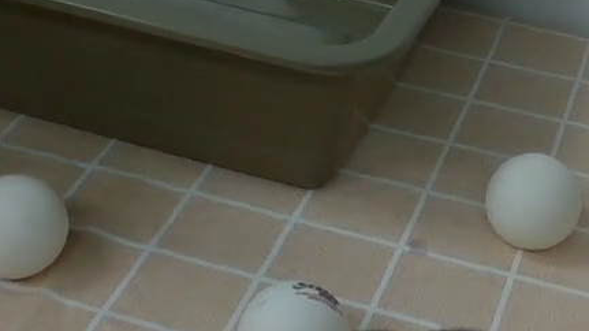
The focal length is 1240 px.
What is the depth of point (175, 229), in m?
0.520
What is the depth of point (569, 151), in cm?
58.7
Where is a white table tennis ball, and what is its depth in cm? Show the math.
Position in the image: (533, 201)
Edge pixels: (485, 201), (581, 201)
Apparent size = 581 − 485 = 96 px
Real size ≈ 3.9 cm
Distance from the camera = focal length × real size ÷ apparent size = 1240 × 3.9 ÷ 96 = 50.4 cm
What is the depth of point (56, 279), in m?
0.490
